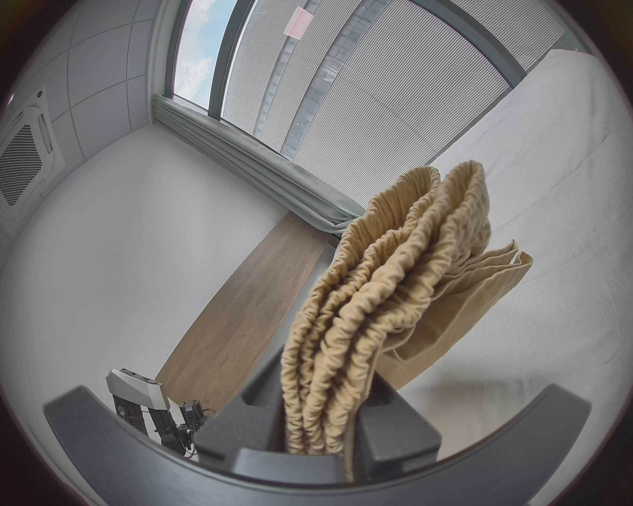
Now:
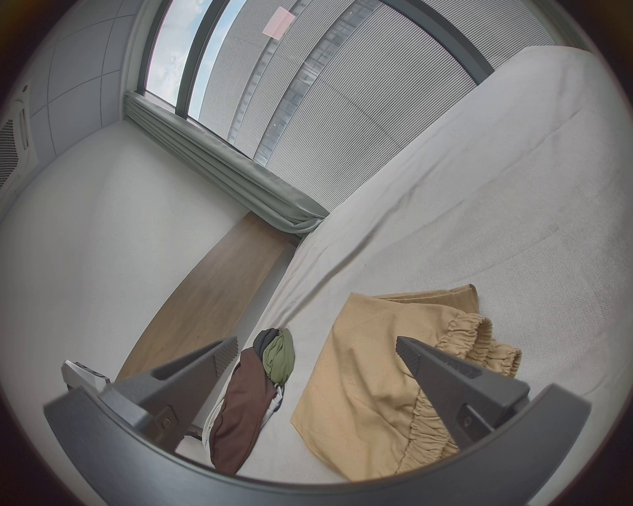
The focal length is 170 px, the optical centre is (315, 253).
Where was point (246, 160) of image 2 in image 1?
[285, 161]
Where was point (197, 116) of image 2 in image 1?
[230, 118]
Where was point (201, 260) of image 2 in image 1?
[245, 260]
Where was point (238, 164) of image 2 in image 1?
[278, 165]
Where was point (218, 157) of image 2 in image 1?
[256, 159]
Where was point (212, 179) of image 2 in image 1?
[250, 180]
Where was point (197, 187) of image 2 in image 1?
[235, 188]
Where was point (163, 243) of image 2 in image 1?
[205, 243]
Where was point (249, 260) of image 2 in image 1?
[291, 260]
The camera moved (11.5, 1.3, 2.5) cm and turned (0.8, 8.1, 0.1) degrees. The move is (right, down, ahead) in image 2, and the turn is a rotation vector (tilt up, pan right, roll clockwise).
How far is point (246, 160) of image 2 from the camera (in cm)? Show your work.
In image 1: (285, 161)
Lens distortion: too large to triangulate
Estimated depth ~ 105.1 cm
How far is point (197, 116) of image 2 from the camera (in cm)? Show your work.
In image 1: (230, 118)
Lens distortion: too large to triangulate
Estimated depth ~ 99.0 cm
